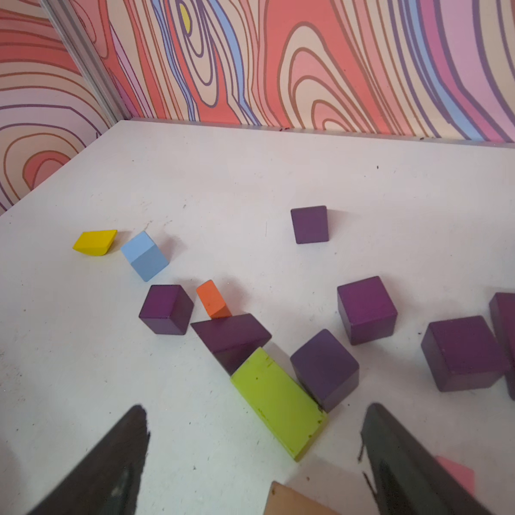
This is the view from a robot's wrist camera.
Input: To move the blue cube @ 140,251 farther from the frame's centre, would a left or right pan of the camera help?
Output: right
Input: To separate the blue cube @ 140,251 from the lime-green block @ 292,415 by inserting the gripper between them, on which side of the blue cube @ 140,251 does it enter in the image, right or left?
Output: right
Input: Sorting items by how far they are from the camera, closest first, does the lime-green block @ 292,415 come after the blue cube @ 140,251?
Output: no
